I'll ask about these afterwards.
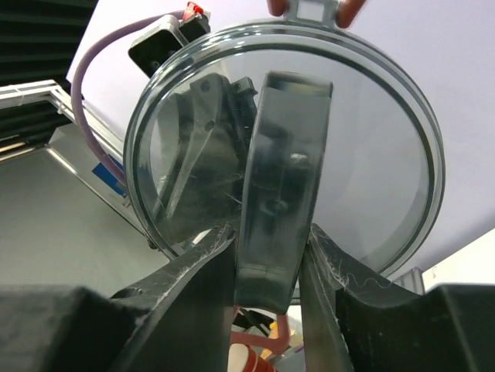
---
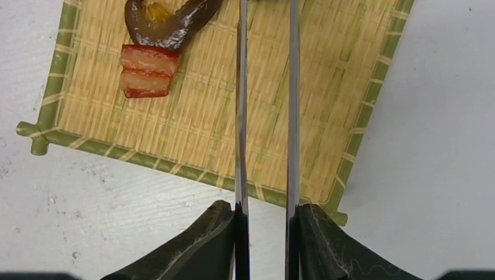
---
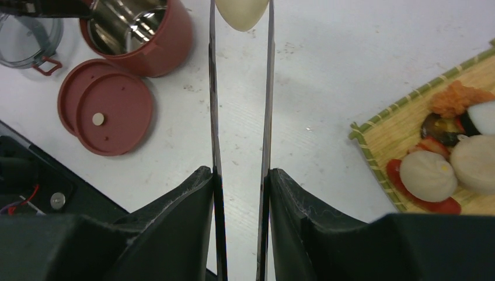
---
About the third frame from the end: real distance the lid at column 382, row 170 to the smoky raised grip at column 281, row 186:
0.058 m.
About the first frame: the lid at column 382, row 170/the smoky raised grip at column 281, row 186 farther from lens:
The lid.
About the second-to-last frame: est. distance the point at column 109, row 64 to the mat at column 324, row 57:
0.143 m.
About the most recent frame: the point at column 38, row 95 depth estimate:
0.483 m.
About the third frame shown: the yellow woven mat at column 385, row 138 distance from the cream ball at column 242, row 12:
0.255 m.
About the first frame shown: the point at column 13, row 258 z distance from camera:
2.570 m.
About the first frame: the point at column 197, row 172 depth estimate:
0.157 m.
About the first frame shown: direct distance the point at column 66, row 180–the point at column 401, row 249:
3.523 m.
